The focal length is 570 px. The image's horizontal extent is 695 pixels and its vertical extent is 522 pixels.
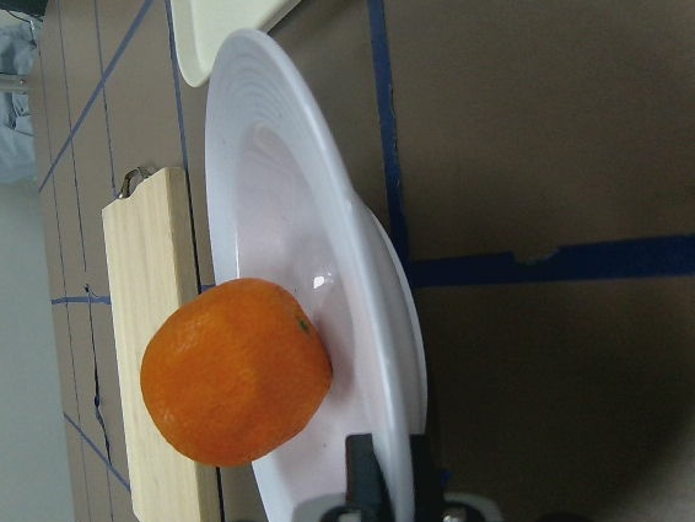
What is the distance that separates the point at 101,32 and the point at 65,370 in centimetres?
70.8

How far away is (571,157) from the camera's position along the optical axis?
152mm

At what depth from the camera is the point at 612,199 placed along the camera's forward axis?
143 millimetres

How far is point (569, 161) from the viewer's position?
0.152 m

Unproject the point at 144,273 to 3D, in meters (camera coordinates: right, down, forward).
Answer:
(-0.172, 0.010, 0.482)

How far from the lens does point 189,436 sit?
19.8cm

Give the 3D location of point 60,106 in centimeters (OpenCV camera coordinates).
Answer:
(-43.3, -23.4, 85.6)

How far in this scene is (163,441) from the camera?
474mm

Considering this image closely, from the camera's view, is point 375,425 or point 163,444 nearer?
point 375,425

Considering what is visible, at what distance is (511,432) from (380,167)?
0.108 meters

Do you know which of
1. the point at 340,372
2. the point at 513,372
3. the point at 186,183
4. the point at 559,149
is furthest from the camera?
the point at 186,183

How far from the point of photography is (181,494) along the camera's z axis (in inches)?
17.63

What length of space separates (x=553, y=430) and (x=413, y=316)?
0.180 feet

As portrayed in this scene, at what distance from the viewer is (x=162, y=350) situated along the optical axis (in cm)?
20.0

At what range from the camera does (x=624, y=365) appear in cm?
14.4

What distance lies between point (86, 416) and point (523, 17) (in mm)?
934

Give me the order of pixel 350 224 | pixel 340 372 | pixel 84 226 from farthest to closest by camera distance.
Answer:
pixel 84 226, pixel 340 372, pixel 350 224

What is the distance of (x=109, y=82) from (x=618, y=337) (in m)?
0.585

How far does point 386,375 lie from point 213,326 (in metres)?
0.094

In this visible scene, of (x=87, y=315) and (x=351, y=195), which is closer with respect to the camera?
(x=351, y=195)

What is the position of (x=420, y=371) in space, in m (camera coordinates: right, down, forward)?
(0.018, 0.028, 0.141)

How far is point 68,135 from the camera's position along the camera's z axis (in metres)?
0.829

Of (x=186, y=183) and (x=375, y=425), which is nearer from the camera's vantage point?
(x=375, y=425)
